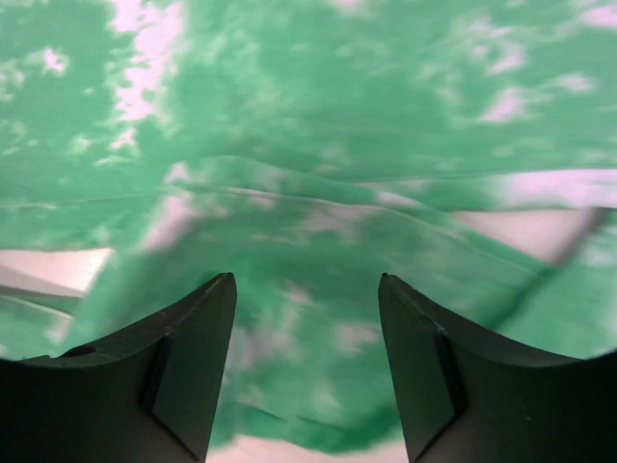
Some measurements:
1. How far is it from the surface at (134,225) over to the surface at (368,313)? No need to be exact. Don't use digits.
thirteen centimetres
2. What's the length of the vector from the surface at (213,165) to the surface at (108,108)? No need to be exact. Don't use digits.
six centimetres
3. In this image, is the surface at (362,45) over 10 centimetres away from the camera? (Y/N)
Y
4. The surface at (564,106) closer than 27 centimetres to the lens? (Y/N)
Y
